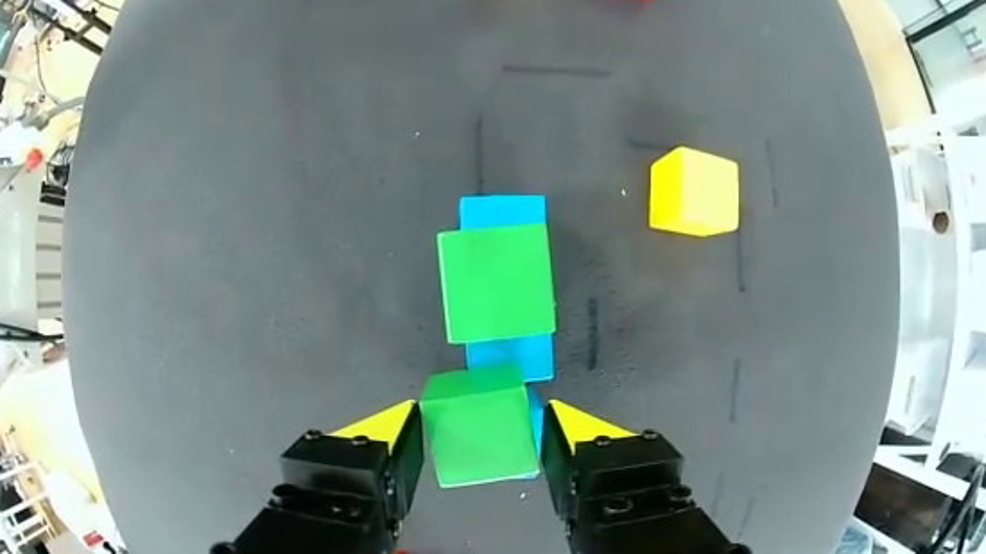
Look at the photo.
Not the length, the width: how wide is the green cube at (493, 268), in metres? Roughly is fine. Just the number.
0.03

